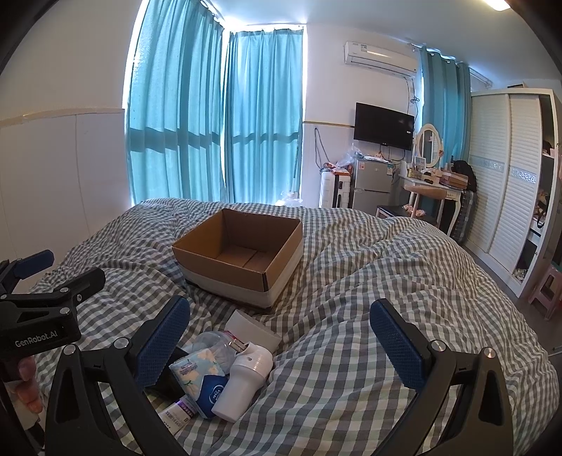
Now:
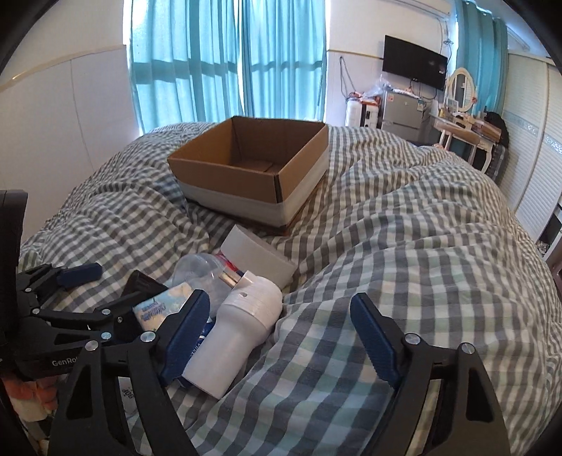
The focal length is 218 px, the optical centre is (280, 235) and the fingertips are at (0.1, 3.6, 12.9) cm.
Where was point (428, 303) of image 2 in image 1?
[364, 354]
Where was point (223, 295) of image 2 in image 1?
[232, 358]
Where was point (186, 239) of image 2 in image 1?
[192, 316]
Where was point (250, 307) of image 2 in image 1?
[253, 366]
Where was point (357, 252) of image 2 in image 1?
[323, 325]
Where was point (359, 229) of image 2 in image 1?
[325, 309]
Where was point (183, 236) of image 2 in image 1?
[190, 314]
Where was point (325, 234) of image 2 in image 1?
[301, 313]
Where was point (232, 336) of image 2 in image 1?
[243, 384]
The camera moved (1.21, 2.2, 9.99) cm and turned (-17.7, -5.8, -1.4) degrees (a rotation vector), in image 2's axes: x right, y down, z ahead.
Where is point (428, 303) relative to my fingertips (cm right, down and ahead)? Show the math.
Match in image 1: (364, 354)
Lens distortion: too large to triangulate
Depth by eye ≈ 11.0 cm
Right of the camera ≈ 9.5 cm
Down from the camera ≈ 4.3 cm
From the fingertips = (right, down, depth) − fingertips = (9.5, 4.3, 11.0) − (0.1, 3.6, 12.9) = (9.4, 0.7, -1.9) cm
Would the fingertips close on that exact spot? no
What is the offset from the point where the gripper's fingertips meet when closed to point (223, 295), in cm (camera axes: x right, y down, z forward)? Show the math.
Match in image 1: (232, 358)
Lens distortion: too large to triangulate
Depth by eye ≈ 17.7 cm
Right of the camera ≈ -4.9 cm
Down from the camera ≈ 5.2 cm
From the fingertips = (right, down, depth) − fingertips = (-4.9, 5.2, 17.7) − (0.1, 3.6, 12.9) = (-5.0, 1.6, 4.8) cm
Would the fingertips close on that exact spot? no
